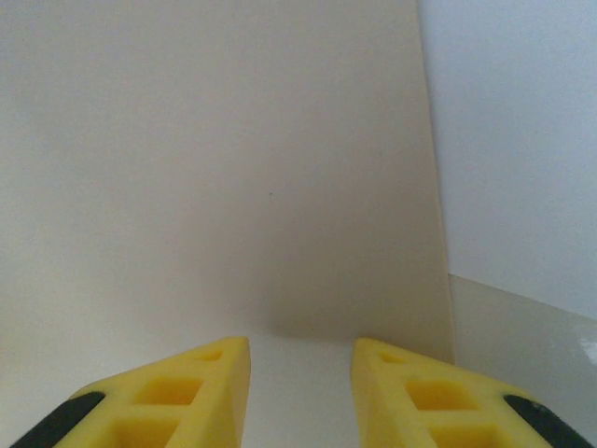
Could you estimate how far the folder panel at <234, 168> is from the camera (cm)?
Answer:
9.4
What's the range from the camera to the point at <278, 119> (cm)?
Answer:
8.7
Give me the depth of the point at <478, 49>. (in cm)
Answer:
7.0
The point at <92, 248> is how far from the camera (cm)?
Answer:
11.9
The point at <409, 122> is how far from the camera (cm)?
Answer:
7.7
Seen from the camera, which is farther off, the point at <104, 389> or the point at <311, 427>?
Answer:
point at <311, 427>
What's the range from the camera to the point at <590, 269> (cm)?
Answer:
7.3
